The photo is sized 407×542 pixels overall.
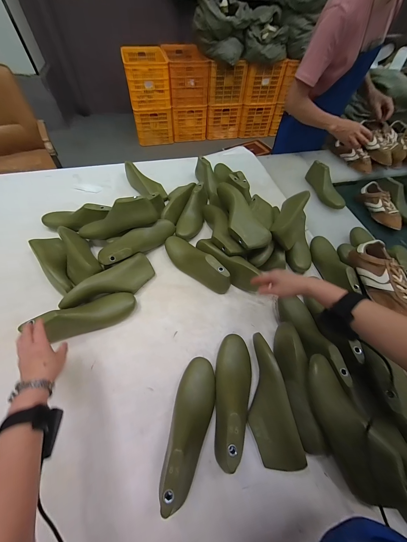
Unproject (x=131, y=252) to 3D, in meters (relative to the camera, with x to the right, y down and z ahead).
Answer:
(-0.212, -0.055, 0.614)

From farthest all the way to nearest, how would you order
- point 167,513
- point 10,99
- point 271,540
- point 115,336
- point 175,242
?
point 10,99
point 175,242
point 115,336
point 271,540
point 167,513

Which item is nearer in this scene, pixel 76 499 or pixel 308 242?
pixel 76 499

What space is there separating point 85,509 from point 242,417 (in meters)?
0.327

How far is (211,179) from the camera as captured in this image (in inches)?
33.35

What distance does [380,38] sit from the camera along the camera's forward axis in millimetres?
823

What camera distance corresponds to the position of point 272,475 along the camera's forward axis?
1.374 ft

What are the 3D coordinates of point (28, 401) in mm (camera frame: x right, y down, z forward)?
(-265, 199, 318)

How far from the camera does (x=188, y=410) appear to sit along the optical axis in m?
0.423

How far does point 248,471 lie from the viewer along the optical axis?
42.2cm

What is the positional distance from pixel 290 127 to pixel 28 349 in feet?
4.379

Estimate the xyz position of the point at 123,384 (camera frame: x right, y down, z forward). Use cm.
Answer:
(-19.0, 26.8, 49.5)

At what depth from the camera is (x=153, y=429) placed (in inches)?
17.66

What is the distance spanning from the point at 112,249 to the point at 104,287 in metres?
0.121

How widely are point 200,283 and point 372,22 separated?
111.8cm

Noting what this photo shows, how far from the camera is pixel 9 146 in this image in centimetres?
152.1

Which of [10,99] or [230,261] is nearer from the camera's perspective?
[230,261]

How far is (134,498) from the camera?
0.384 meters

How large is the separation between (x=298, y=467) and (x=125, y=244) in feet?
2.110

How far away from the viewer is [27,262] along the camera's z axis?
667 millimetres

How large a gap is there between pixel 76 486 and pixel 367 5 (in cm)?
156.2

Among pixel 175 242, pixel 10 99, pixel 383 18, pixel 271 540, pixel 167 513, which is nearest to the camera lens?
pixel 167 513
